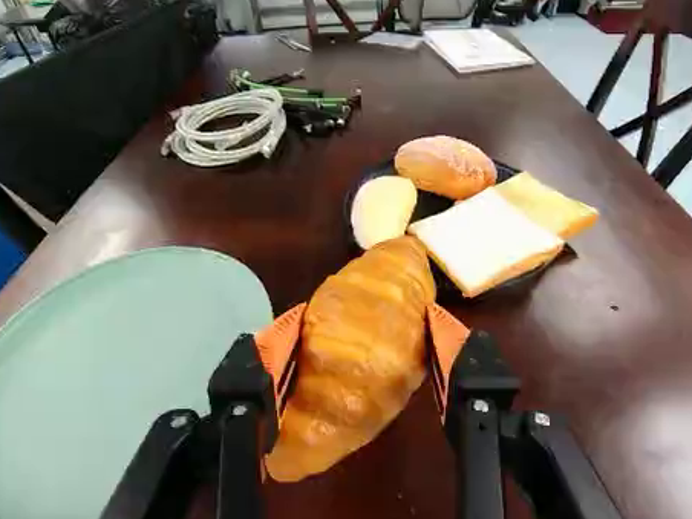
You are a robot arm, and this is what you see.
Give the depth of the pale green plate located at column 103, row 385 relative to the camera.
Options: 53.1 cm | 90.1 cm | 31.3 cm | 152.7 cm
-> 31.3 cm
Give the depth of the desk located at column 685, row 470 relative to the camera.
Options: 24.3 cm | 86.8 cm | 12.8 cm | 45.9 cm
-> 24.3 cm
Give the depth of the croissant located at column 355, row 368 relative to the camera.
Options: 8.0 cm | 15.2 cm
-> 15.2 cm
Give the depth of the bun located at column 446, row 167 relative to the camera.
Options: 90.0 cm | 41.7 cm
-> 41.7 cm
Give the depth of the point at column 544, row 107 relative to the camera.
Options: 38.3 cm | 22.7 cm | 64.4 cm | 108.5 cm
-> 64.4 cm
